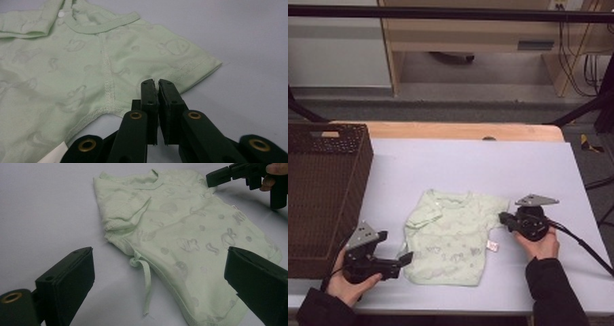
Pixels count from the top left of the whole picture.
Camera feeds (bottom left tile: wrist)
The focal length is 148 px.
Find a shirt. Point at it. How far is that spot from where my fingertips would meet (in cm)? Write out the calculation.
Where the fingertips would meet: pixel (156, 254), depth ≈ 11.4 cm
Shirt: pixel (176, 224), depth ≈ 18.1 cm
Ahead = object depth - fingertip depth = 18.1 - 11.4 = 6.7 cm
Right of the fingertips ≈ 3.1 cm
Down from the fingertips ≈ -3.2 cm
Total distance = sqrt(ahead^2 + right^2 + down^2) = sqrt(6.7^2 + 3.1^2 + (-3.2)^2) = 8.0 cm
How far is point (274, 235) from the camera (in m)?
0.229
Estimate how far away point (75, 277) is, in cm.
7.1
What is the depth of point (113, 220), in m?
0.151
